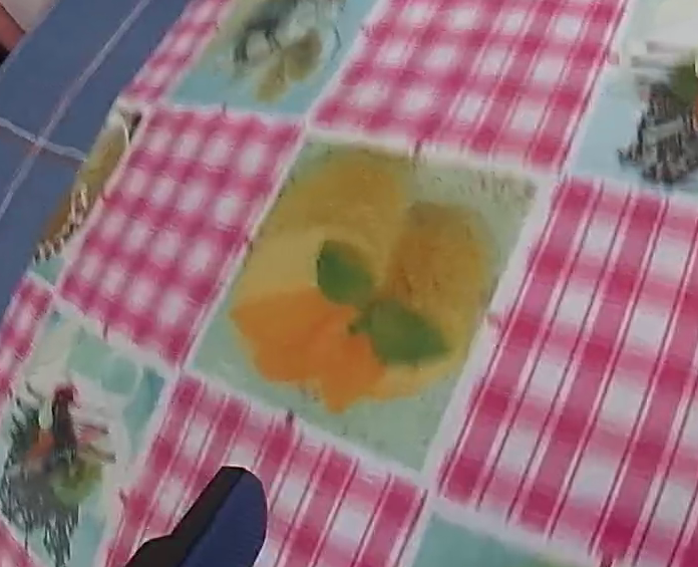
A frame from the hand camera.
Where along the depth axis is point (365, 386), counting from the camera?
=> The depth is 22.0 centimetres.
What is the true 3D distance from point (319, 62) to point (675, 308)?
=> Estimated: 21.4 centimetres.
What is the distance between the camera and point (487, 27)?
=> Around 26.5 centimetres.
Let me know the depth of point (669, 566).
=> Depth: 15.0 centimetres.
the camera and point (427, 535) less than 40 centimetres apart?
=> yes
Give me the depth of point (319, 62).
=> About 30.5 centimetres from the camera.
